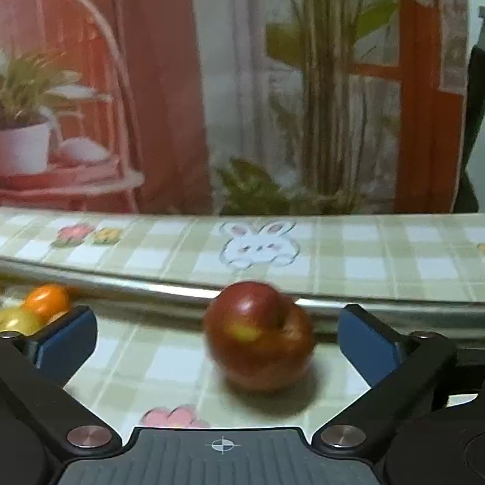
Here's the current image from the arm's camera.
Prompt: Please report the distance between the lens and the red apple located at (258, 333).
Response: About 22.5cm from the camera.

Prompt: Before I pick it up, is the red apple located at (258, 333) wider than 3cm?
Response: yes

